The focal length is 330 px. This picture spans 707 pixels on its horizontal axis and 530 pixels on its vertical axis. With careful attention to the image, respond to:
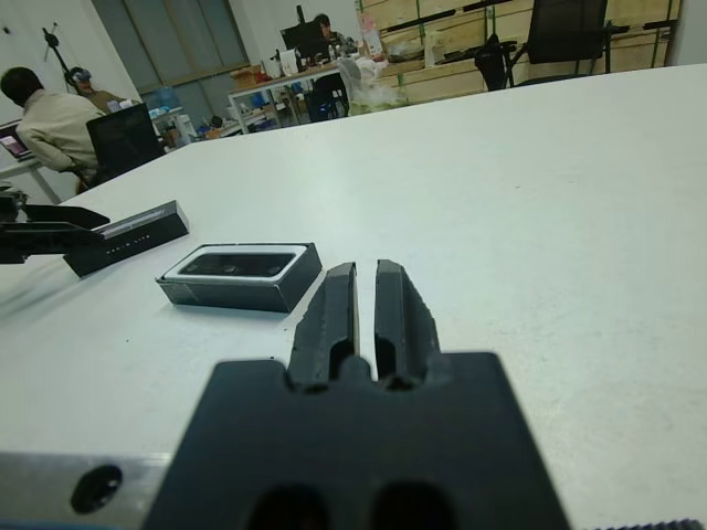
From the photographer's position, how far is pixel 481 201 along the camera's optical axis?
263mm

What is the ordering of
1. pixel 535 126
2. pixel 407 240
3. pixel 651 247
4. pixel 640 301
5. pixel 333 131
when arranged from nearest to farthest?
1. pixel 640 301
2. pixel 651 247
3. pixel 407 240
4. pixel 535 126
5. pixel 333 131

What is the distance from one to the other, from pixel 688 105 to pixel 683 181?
19.7 cm

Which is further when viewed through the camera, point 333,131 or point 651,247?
point 333,131

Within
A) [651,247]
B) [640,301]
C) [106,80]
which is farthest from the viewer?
[106,80]

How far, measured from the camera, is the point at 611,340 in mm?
138

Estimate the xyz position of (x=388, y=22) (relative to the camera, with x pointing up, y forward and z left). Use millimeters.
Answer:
(2024, 2526, -180)

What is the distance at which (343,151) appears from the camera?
479 mm

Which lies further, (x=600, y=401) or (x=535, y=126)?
(x=535, y=126)

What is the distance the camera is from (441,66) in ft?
7.583

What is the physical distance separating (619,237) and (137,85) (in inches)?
186.81

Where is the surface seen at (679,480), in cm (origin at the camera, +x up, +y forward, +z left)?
(-5.9, 9.4, -9.4)

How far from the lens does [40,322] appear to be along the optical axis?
266 millimetres

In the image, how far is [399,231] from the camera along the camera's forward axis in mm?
254

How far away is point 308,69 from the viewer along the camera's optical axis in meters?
3.274

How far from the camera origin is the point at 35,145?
1.730 meters

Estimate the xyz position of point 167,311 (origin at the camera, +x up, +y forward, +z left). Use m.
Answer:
(-0.020, 0.235, 0.142)

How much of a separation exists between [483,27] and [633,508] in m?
2.918

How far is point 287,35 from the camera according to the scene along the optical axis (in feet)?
11.273

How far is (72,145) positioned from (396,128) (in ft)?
7.174

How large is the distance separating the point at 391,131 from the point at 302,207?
25.2 centimetres

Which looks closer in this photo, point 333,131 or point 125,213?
point 125,213

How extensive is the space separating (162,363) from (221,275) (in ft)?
0.203
